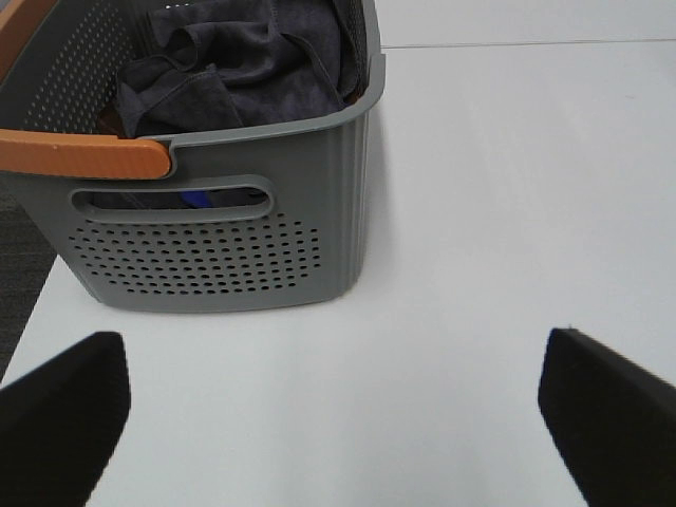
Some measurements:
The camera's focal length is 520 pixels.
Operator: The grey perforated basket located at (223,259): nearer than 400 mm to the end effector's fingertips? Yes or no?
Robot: yes
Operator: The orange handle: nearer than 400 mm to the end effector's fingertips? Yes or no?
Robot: yes
